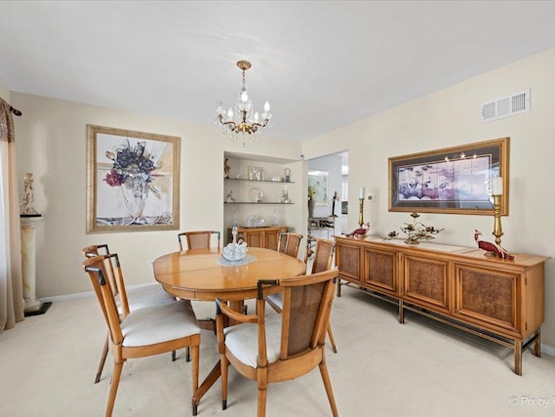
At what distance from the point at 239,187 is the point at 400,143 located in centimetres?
315

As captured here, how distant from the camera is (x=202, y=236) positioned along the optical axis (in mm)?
3511

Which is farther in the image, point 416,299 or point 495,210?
point 416,299

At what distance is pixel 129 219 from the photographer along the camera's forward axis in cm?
394

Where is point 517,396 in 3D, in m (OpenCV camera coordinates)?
(1.64, 1.28, 1.68)

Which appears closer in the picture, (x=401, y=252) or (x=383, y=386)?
(x=383, y=386)

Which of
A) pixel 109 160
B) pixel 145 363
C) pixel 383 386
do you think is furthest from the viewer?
pixel 109 160

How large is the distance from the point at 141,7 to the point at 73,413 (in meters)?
2.69

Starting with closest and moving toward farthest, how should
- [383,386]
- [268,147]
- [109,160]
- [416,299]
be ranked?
[383,386] < [416,299] < [109,160] < [268,147]

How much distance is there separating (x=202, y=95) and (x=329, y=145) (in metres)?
2.43

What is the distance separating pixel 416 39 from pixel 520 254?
2142 millimetres

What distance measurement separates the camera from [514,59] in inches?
91.2

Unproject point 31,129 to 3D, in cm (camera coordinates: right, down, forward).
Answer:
(-311, -100, 343)

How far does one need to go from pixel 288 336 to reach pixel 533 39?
2986 mm

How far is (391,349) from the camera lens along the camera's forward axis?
230 cm

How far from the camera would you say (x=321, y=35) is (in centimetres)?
208

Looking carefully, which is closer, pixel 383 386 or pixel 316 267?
pixel 383 386

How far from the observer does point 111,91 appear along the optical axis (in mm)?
3243

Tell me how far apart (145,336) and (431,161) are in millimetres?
3329

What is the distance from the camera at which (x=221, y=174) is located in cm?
460

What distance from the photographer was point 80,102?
3625mm

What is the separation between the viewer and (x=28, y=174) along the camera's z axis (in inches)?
129

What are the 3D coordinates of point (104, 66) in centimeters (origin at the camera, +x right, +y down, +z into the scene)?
(-172, -142, 268)
